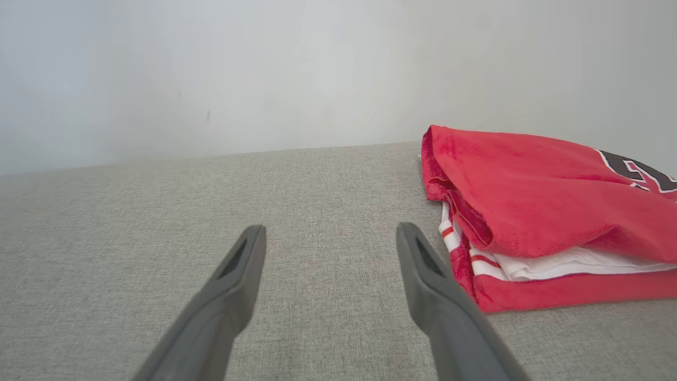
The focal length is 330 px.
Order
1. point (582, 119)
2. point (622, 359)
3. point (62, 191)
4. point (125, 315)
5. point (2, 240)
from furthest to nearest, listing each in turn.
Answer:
point (582, 119), point (62, 191), point (2, 240), point (125, 315), point (622, 359)

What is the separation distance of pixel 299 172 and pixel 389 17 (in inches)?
10.74

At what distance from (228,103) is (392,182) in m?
0.32

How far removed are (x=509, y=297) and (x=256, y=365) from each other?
134 mm

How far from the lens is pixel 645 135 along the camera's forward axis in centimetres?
54.3

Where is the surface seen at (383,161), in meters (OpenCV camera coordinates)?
(0.046, -0.029, 0.338)

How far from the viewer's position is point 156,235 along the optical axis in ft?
0.76

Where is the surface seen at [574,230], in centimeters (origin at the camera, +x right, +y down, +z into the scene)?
(12.8, 2.2, 17.3)

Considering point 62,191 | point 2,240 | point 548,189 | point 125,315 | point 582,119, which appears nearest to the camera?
point 125,315

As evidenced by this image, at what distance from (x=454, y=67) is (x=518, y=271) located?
0.39 metres

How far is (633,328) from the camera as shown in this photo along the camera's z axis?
15.9cm

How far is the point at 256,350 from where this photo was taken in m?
0.15

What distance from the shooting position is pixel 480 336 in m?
0.07

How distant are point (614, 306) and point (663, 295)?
0.03 metres

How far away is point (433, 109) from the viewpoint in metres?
0.52

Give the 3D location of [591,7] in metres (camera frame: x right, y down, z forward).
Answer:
(0.344, -0.249, 0.453)

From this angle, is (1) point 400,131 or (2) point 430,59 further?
(1) point 400,131

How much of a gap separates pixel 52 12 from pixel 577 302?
0.64 meters

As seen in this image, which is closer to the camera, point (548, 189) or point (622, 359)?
point (622, 359)

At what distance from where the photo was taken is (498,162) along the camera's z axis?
26.2 centimetres

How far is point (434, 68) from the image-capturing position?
0.49 meters

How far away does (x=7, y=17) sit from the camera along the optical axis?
0.43m

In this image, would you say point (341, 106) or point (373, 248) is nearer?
point (373, 248)
